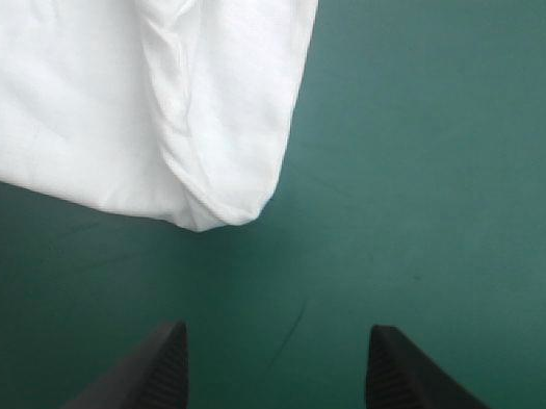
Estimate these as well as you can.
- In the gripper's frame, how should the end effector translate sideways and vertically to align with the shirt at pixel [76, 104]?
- 3.4 in left, 1.7 in up.
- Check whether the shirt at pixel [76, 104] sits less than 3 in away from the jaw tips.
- No.
